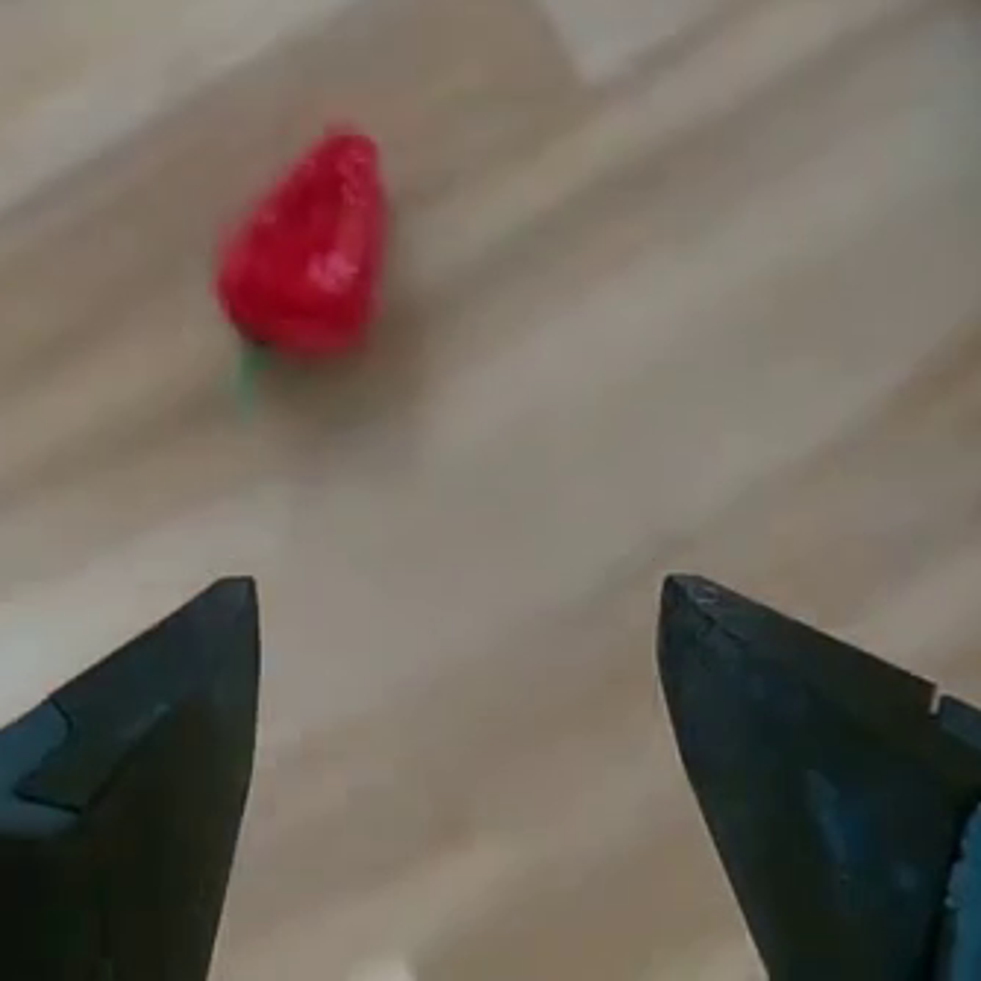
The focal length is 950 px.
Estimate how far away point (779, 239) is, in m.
0.18
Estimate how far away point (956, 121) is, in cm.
17.9
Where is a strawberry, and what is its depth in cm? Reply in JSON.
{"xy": [309, 248], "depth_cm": 15.8}
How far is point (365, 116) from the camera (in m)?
0.17
